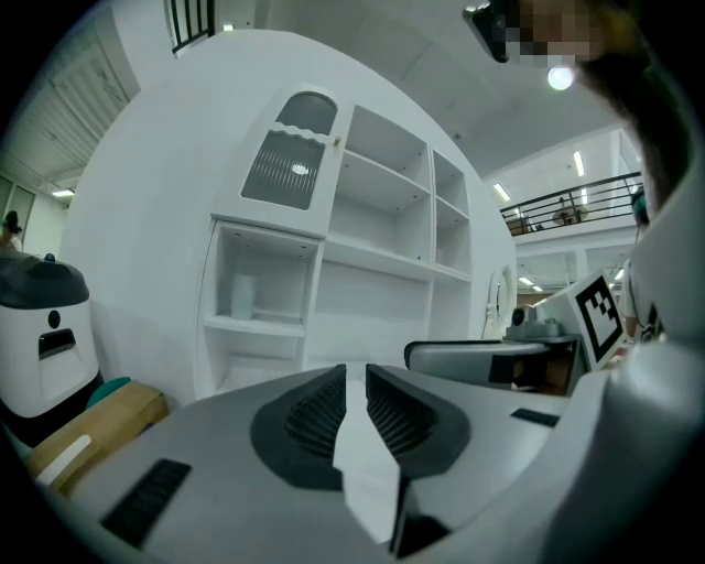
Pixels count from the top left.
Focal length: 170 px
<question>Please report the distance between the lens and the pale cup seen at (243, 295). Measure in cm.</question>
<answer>38.7 cm.</answer>
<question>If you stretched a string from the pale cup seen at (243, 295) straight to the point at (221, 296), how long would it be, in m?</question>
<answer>0.100 m.</answer>
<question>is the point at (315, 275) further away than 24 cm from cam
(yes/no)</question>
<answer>Yes.</answer>
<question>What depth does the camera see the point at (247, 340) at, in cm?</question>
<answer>52.9 cm.</answer>
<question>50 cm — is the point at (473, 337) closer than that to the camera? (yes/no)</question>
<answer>No.</answer>
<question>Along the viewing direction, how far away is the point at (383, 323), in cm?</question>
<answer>76.7 cm.</answer>
